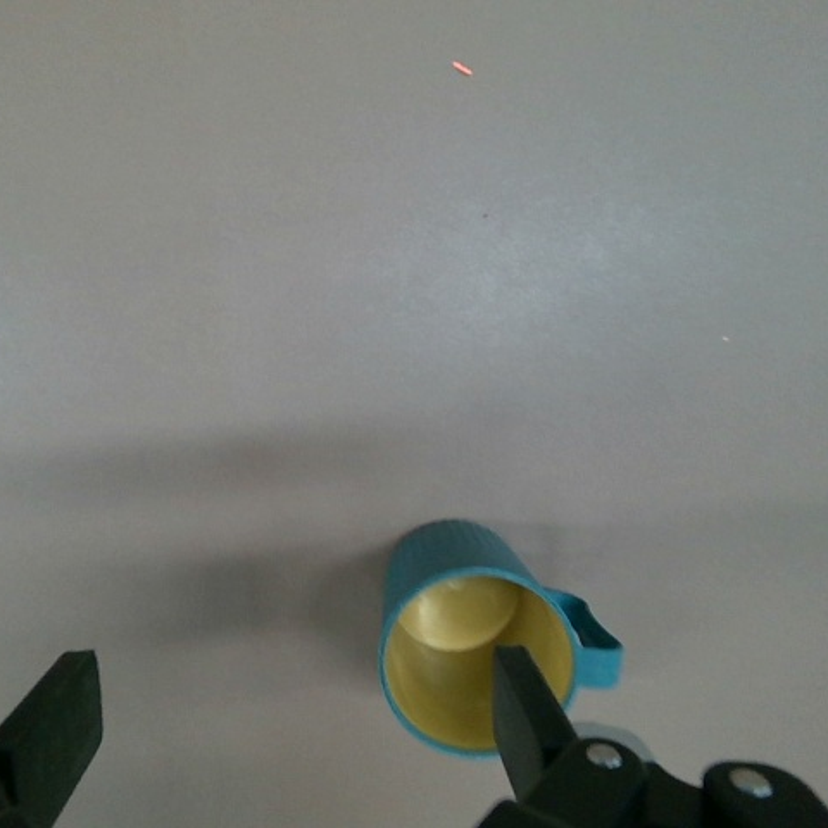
**If someone meant to list the small handle located at (599, 664) and the cup located at (464, 599) from right to left but mistakenly went left to right, which would they name first, the cup located at (464, 599) or the small handle located at (599, 664)?**
The cup.

**Put a dot at the midpoint of the cup located at (464, 599) and the small handle located at (599, 664): is the small handle located at (599, 664) to the dot's right or left?**
Right.

